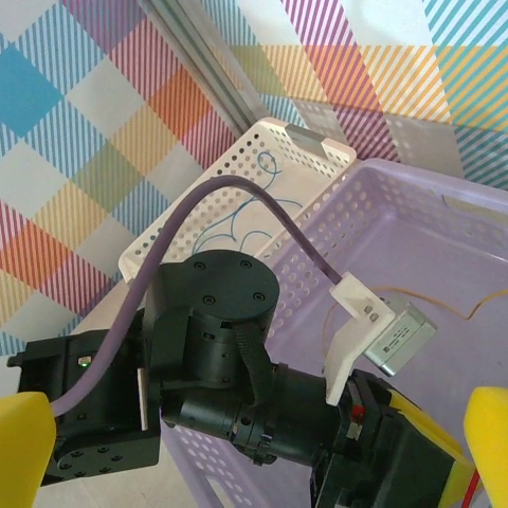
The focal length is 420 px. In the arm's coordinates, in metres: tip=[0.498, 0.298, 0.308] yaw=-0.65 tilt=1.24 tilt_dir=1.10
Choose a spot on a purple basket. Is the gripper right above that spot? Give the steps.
Purple basket: pixel (468, 212)
Where the gripper would land: below the image
Error right in the image ≈ 0.092 m
Error up in the image ≈ 0.234 m
Image right, in the arm's axes = (cos(yaw), sin(yaw)) = (cos(-0.65), sin(-0.65)) = (0.796, -0.605)
Image up, in the arm's axes = (-sin(yaw), cos(yaw)) = (0.605, 0.796)
Move = error right × image right + error up × image up = 0.092 × (0.796, -0.605) + 0.234 × (0.605, 0.796) = (0.215, 0.131) m
Goal = tip + move = (0.498, 0.298) + (0.215, 0.131) = (0.713, 0.429) m
Distance to move = √(0.215² + 0.131²) = 0.252 m
Lined up (within 0.02 m)? 0.252 ≥ 0.02, so no
